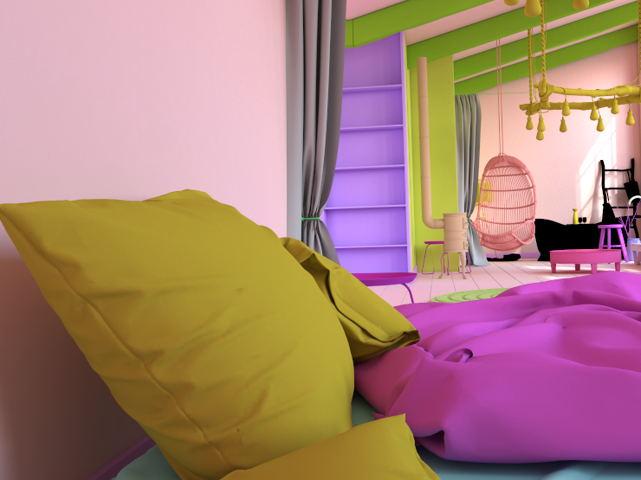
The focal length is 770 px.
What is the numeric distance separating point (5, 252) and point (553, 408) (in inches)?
43.6

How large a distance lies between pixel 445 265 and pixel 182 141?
28.9 ft

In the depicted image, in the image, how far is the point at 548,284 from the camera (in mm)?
2793

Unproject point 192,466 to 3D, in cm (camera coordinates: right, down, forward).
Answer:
(-23, 41, 140)

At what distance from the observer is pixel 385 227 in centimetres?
929

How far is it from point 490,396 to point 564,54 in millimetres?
13473

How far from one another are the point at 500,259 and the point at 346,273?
1197 centimetres

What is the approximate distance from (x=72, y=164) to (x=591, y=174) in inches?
524

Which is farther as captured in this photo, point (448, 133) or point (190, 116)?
point (448, 133)

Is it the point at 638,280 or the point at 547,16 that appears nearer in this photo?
the point at 638,280

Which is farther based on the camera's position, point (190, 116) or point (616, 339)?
point (190, 116)

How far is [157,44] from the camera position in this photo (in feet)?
7.93

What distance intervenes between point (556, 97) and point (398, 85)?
6077 mm

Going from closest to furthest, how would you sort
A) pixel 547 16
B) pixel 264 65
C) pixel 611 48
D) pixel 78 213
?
pixel 78 213 → pixel 264 65 → pixel 547 16 → pixel 611 48

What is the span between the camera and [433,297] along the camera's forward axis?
6810 millimetres

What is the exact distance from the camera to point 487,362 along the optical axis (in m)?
1.51

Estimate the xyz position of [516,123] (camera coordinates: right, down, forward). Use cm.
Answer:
(360, -215, 1409)

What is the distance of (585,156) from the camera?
13.9m

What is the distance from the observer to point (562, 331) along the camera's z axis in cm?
211

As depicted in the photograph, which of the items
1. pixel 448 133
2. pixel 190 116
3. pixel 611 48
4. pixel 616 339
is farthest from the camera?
pixel 611 48

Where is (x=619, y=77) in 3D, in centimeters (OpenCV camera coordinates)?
(538, -293, 1381)

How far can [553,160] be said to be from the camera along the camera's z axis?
1400cm

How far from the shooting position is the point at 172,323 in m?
1.36
